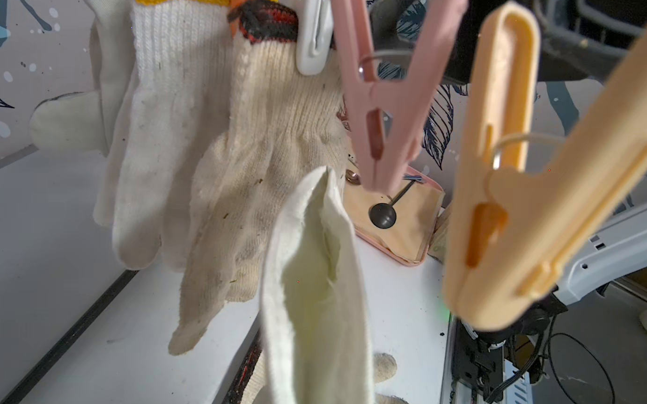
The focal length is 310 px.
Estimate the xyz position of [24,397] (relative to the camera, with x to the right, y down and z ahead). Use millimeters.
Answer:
(-299, 183, 290)

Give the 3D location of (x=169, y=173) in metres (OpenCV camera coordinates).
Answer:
(-0.091, -0.016, 0.180)

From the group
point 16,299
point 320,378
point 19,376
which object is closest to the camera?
point 320,378

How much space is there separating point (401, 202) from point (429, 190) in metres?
0.10

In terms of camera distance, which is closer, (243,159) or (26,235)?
(243,159)

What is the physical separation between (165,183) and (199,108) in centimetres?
4.8

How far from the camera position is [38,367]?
0.31 meters

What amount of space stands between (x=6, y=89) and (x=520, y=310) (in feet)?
2.25

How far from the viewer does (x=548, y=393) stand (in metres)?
0.49

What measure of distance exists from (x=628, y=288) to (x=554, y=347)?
0.32 m

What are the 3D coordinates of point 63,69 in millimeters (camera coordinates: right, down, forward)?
(-457, -217, 526)

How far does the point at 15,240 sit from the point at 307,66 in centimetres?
47.5

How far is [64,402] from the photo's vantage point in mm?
298

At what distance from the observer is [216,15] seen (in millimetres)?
152

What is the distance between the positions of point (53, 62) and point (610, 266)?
33.46 inches

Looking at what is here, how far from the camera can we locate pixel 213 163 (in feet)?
0.51

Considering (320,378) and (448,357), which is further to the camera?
(448,357)

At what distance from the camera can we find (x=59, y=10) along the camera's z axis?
488 millimetres

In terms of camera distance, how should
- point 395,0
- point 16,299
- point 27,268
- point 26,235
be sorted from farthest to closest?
point 26,235
point 27,268
point 16,299
point 395,0

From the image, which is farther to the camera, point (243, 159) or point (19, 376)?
point (19, 376)

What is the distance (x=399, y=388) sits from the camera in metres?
0.42

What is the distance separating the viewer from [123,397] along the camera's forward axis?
317mm

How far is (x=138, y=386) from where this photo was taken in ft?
1.07
